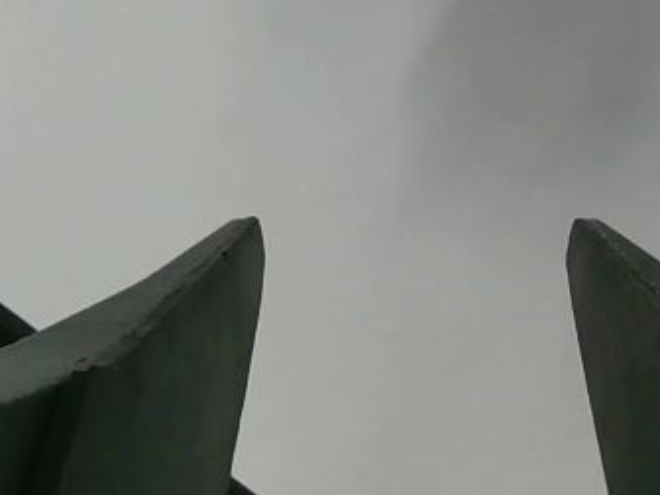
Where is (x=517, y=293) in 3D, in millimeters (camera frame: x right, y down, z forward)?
(65, 15, 259)

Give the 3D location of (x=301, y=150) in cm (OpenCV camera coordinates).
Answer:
(-1.0, -3.4, 25.2)

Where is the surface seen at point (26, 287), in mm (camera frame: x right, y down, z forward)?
(-113, 14, 294)

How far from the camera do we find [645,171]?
0.755 feet

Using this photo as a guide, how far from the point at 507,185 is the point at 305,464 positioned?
0.14 meters

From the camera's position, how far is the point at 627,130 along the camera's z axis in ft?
0.74

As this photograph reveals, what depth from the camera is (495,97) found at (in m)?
0.23

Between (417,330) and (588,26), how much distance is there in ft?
0.40

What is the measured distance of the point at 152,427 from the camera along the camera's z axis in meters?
0.10

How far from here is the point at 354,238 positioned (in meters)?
0.26

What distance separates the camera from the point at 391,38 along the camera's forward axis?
233mm

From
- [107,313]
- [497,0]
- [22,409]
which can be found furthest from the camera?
[497,0]

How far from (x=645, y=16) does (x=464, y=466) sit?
0.18 metres

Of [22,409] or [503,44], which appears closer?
[22,409]

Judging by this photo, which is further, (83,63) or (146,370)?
(83,63)

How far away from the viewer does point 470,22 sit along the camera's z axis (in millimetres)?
226

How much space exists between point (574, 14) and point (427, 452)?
0.17 metres

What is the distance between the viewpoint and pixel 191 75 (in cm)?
24.7

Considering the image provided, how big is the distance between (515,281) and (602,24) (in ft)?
0.30

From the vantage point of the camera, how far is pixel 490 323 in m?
0.27

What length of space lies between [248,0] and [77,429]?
0.18 m

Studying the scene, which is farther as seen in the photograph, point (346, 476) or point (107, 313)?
point (346, 476)

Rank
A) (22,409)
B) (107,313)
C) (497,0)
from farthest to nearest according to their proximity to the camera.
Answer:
(497,0)
(107,313)
(22,409)
